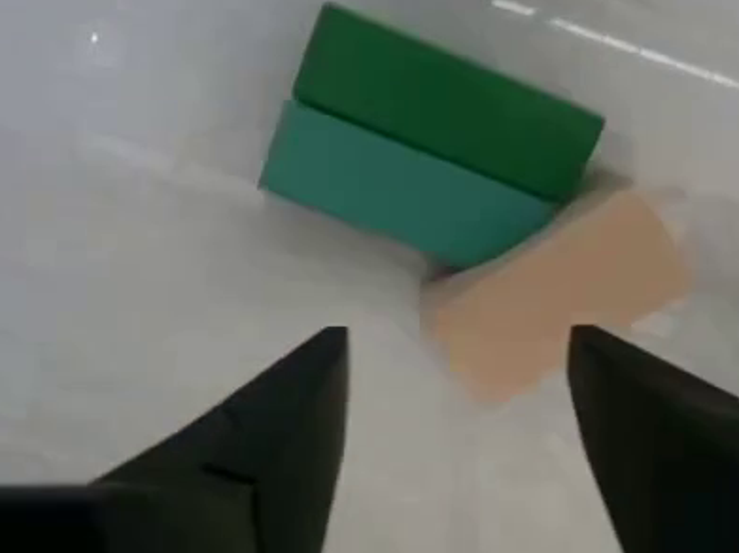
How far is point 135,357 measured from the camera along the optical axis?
0.655ft

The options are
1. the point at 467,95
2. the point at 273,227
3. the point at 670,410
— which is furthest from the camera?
the point at 273,227

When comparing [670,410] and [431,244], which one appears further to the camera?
[431,244]

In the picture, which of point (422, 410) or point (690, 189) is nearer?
point (690, 189)

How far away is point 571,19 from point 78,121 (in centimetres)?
14.0

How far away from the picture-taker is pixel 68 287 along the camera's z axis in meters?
0.196

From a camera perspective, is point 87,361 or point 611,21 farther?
point 87,361

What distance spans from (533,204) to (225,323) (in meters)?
0.099

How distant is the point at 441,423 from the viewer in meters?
0.190

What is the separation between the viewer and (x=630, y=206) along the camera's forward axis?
0.475 feet

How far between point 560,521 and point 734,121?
0.427 feet

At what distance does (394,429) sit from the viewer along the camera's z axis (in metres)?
0.193

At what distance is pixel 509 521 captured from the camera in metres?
0.196

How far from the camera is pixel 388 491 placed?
0.200 meters

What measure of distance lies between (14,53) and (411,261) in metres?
0.127

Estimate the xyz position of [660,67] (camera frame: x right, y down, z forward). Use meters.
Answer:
(0.076, -0.055, 0.154)

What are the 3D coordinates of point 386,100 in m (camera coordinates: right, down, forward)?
(0.004, -0.044, 0.153)

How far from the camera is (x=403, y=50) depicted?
151 mm

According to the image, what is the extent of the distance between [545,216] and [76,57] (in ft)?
0.449

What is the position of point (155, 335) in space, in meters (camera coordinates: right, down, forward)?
(-0.065, 0.018, 0.196)

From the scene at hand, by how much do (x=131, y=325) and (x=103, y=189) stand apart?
4.2 centimetres

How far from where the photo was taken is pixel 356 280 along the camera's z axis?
0.182 m

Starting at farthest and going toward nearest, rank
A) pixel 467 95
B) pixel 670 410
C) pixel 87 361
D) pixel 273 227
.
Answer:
pixel 87 361 > pixel 273 227 > pixel 467 95 > pixel 670 410
